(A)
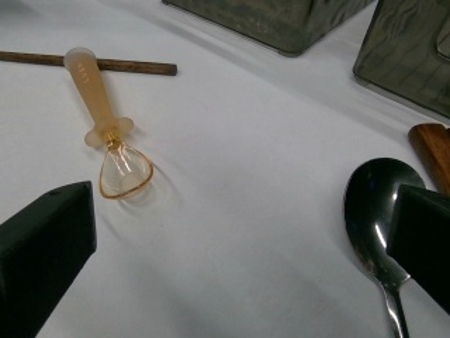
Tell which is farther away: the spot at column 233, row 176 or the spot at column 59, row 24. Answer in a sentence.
The spot at column 59, row 24 is more distant.

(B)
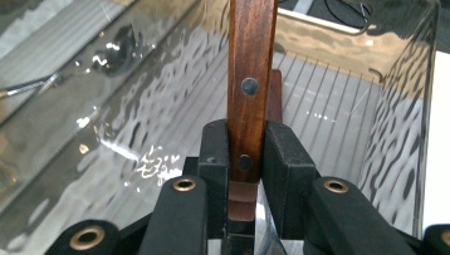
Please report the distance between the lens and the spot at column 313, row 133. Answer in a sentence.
Its depth is about 216mm.

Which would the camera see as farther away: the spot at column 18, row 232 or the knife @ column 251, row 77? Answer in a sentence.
It's the spot at column 18, row 232.

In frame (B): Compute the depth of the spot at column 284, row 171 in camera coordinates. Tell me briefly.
Around 76mm.

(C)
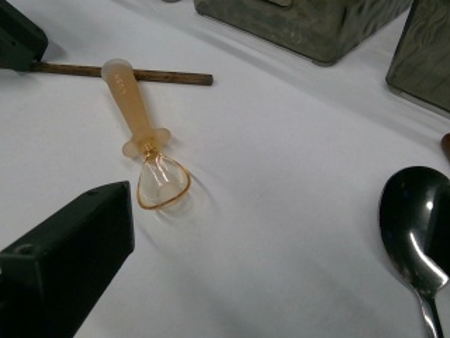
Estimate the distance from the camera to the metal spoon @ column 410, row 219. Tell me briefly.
About 119mm from the camera.

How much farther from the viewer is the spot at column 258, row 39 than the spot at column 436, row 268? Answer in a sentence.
The gap is 129mm.

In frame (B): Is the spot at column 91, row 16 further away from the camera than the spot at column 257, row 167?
Yep.

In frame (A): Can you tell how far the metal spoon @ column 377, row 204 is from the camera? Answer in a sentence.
The camera is 126mm from the metal spoon @ column 377, row 204.

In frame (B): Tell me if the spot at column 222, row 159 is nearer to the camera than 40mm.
Nope.

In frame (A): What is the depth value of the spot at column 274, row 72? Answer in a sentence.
Its depth is about 203mm.

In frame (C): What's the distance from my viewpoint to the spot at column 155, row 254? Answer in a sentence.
I'd say 137mm.

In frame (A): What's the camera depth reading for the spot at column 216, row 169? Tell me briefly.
Around 155mm.

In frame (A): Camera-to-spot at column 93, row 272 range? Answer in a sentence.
I'd estimate 123mm.

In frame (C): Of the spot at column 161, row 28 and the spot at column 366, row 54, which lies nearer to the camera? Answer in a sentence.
The spot at column 366, row 54 is nearer the lens.

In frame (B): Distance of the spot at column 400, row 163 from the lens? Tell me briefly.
144mm from the camera.

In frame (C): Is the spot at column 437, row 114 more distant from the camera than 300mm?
Nope.

